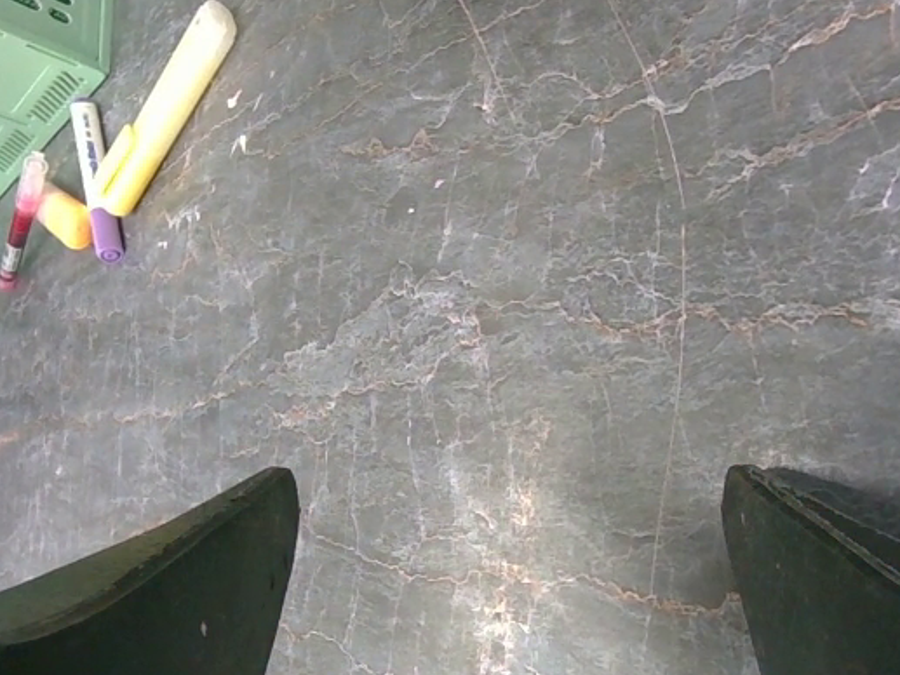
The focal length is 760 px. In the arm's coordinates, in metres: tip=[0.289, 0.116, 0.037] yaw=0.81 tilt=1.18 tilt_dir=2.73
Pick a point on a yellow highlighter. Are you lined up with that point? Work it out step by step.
Yellow highlighter: pixel (171, 98)
Where the gripper would land, going straight down: (605, 486)
Gap right in the image ≈ -0.223 m
Gap up in the image ≈ 0.181 m
Image right, in the arm's axes = (cos(yaw), sin(yaw)) = (cos(0.81), sin(0.81)) = (0.689, 0.724)
Image up, in the arm's axes = (-sin(yaw), cos(yaw)) = (-0.724, 0.689)
Move = gap right * image right + gap up * image up = -0.223 * (0.689, 0.724) + 0.181 * (-0.724, 0.689) = (-0.285, -0.037) m
Goal = tip + move = (0.289, 0.116) + (-0.285, -0.037) = (0.004, 0.079) m
Length of the move = sqrt((-0.285)^2 + (-0.037)^2) = 0.287 m
Lined up (within 0.02 m)? 0.287 >= 0.02, so no
